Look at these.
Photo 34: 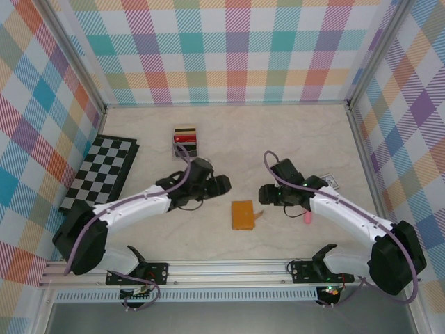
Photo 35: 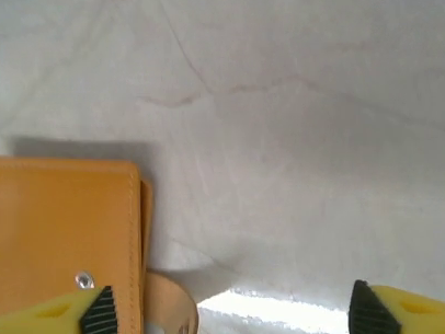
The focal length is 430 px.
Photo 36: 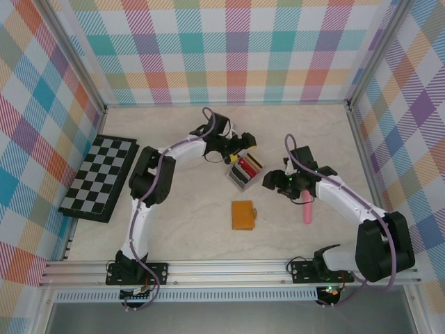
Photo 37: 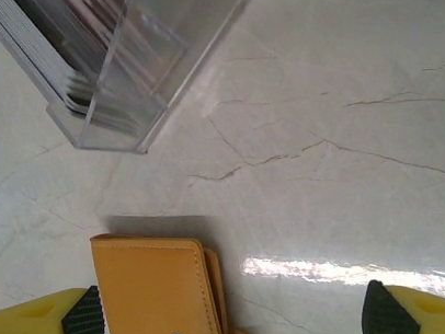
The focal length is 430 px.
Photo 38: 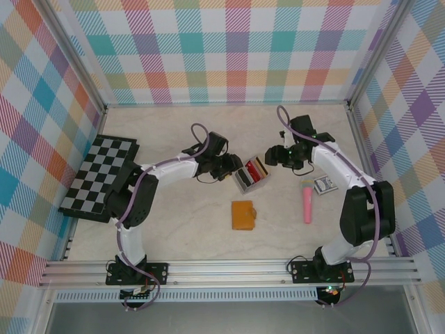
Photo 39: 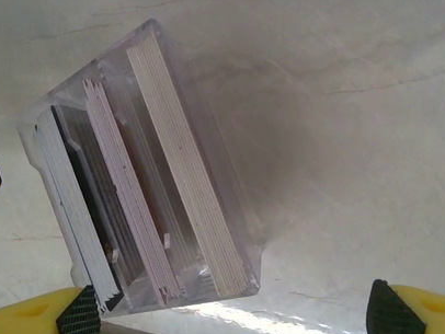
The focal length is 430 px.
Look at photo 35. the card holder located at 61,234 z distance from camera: 18.5 cm
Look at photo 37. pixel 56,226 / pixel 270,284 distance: 14.6 cm
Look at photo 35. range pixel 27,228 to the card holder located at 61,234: 1.7 cm
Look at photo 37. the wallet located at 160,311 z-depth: 21.3 cm
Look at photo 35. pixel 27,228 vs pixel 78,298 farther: Pixel 27,228
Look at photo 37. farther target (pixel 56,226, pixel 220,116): Pixel 56,226
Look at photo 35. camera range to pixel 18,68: 19.8 cm
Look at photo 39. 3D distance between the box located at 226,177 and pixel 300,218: 4.1 cm
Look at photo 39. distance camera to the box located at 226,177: 21.3 cm
